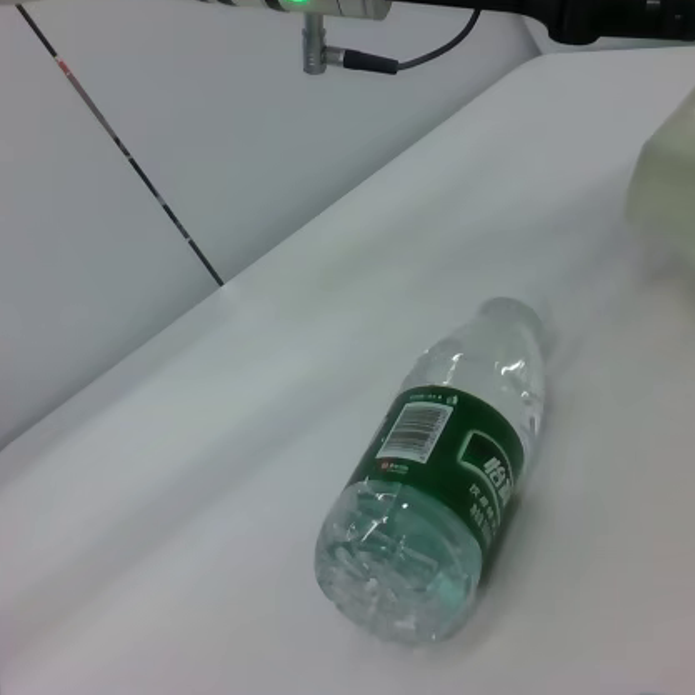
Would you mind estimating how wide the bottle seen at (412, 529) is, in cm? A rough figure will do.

around 6 cm

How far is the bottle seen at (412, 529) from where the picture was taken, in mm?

around 349 mm

